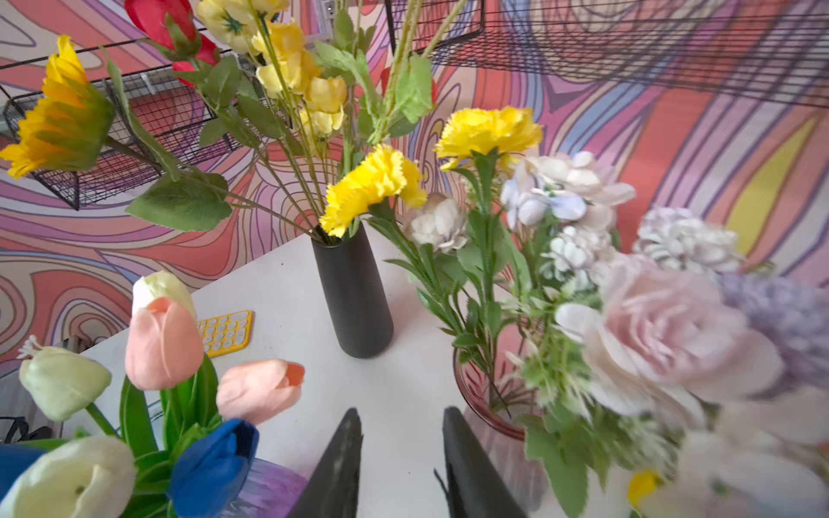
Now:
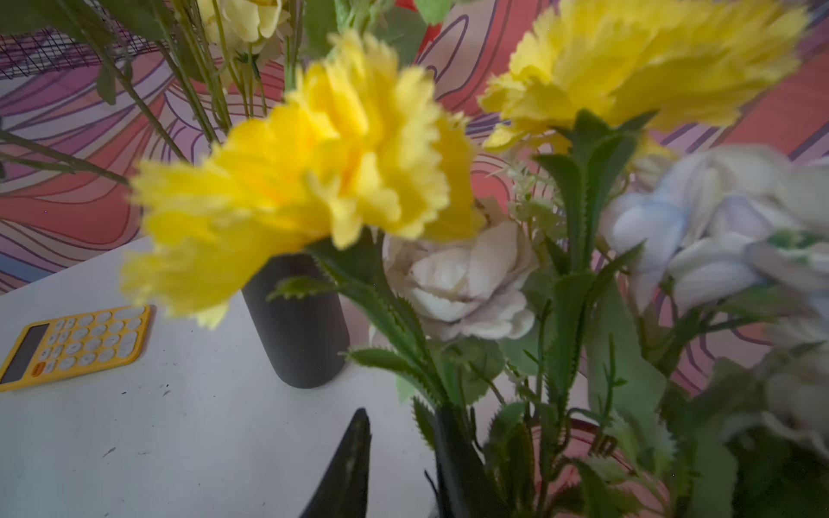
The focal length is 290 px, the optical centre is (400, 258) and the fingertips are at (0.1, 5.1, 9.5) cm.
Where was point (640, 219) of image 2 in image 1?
[508, 190]
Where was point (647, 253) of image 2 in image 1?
[510, 203]
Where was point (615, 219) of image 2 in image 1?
[501, 192]
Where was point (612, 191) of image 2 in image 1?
[495, 180]
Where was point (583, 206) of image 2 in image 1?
[480, 186]
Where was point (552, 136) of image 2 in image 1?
[466, 160]
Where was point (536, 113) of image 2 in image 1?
[452, 153]
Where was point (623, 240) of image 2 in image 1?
[503, 200]
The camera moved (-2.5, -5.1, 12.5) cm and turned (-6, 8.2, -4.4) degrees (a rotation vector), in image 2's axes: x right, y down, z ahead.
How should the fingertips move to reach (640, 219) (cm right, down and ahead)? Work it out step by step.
Match in image 1: (508, 190)
Lens distortion: small
Without the rotation = (508, 190) rotated by (6, -8.2, 4.4) degrees = (471, 168)
Disparity in x = 471 - 640 = -169 px
Pixels from centre = 471 - 400 = 71 px
Depth = (focal length * move right - pixels from centre * move ahead) / disparity = (290 * (-2.5) - 71 * 12.5) / (-169) = (-725 - 887.5) / (-169) = -1612.5 / (-169) = 9.5 cm
Right of the camera = (x - centre x) * depth / focal length = (640 - 400) * 9.5 / 290 = 7.9 cm
Down from the camera = (y - centre y) * depth / focal length = (219 - 258) * 9.5 / 290 = -1.3 cm
From the fingertips = (right, down, depth) - fingertips = (7.9, -1.3, 9.5) - (0.1, 5.1, 9.5) = (7.8, -6.4, 0.0) cm
Would the fingertips close on that exact spot? no
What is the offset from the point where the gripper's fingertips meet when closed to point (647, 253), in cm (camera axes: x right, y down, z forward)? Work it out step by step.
Match in image 1: (510, 203)
Lens distortion: small
Without the rotation = (510, 203) rotated by (6, -8.2, 4.4) degrees = (472, 181)
Disparity in x = 472 - 647 = -175 px
Pixels from centre = 472 - 400 = 72 px
Depth = (focal length * move right - pixels from centre * move ahead) / disparity = (290 * (-2.5) - 72 * 12.5) / (-175) = (-725 - 900) / (-175) = -1625 / (-175) = 9.3 cm
Right of the camera = (x - centre x) * depth / focal length = (647 - 400) * 9.3 / 290 = 7.9 cm
Down from the camera = (y - centre y) * depth / focal length = (253 - 258) * 9.3 / 290 = -0.2 cm
From the fingertips = (right, down, depth) - fingertips = (7.9, -0.2, 9.3) - (0.1, 5.1, 9.5) = (7.8, -5.3, -0.2) cm
Would the fingertips close on that exact spot? no
